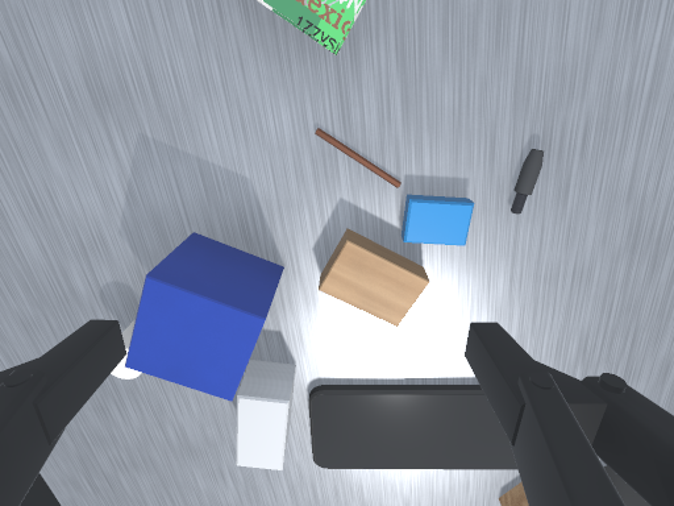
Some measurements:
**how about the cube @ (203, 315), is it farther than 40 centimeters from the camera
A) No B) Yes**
A)

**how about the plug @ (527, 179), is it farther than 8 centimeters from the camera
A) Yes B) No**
A)

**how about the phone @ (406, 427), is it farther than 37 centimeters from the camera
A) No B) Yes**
A)

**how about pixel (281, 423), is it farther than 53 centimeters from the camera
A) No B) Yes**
A)

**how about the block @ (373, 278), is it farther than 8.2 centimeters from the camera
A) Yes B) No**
A)

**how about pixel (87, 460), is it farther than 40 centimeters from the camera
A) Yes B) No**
B)

